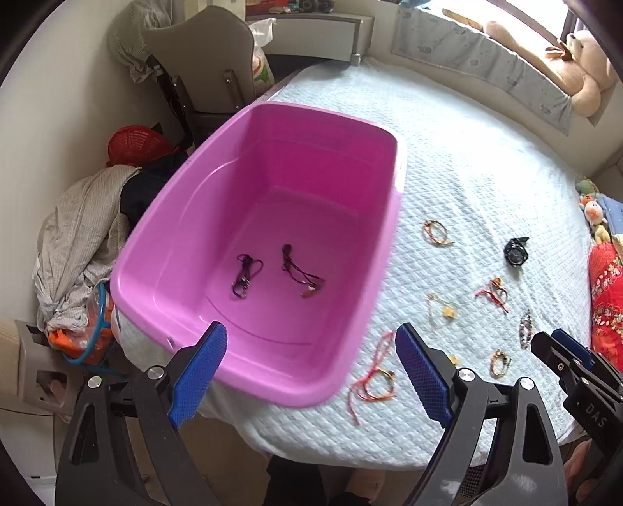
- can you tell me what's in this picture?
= a pink plastic tub with a couple of dark corded items in it sits on a pale quilted bed, with bracelets and other small accessories scattered beside it and gripper jaws in the foreground.
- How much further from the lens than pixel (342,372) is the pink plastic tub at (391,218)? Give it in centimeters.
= 6.2
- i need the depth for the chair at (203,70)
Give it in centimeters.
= 58.0
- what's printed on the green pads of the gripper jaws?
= the pads are blue, not green, and no print shows on them
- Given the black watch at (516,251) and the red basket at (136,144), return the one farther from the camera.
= red basket
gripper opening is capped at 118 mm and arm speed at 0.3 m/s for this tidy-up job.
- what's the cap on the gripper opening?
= 118 mm
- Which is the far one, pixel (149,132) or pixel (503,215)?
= pixel (149,132)
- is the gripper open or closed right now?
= the gripper is open, with a wide gap between its blue pads.
